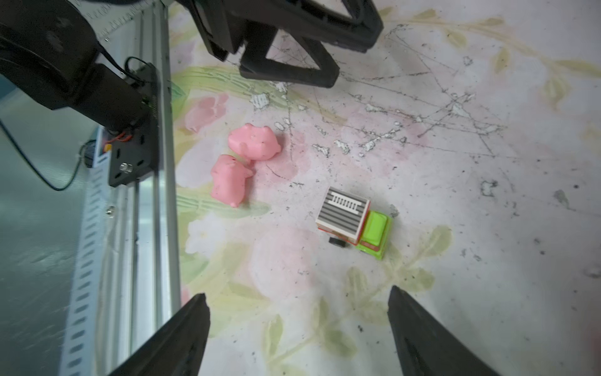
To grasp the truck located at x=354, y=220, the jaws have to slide right.
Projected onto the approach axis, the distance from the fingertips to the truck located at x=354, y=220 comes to 5 cm.
